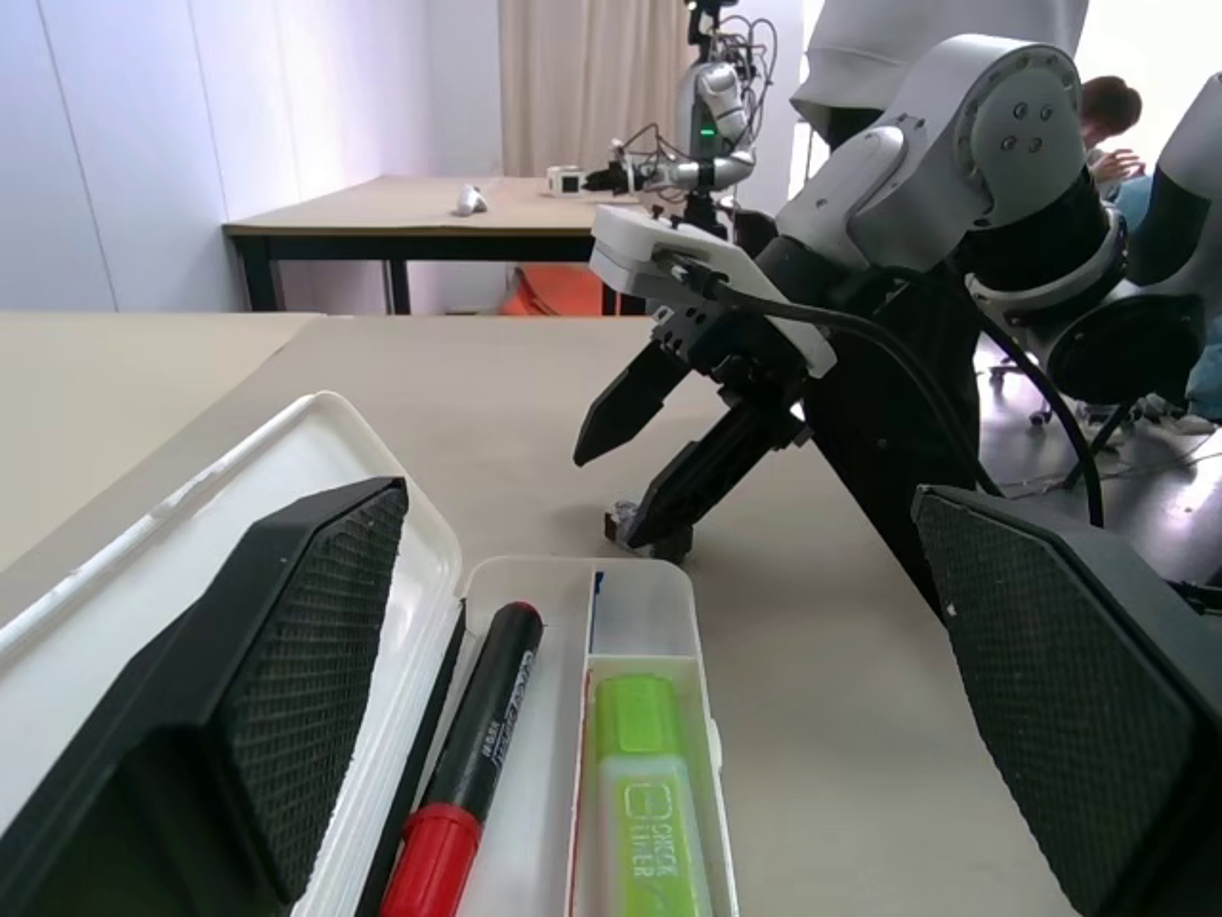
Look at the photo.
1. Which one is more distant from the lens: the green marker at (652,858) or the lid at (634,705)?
The lid.
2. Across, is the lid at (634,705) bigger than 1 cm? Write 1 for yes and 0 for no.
1
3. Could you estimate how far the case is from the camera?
Approximately 28.2 cm.
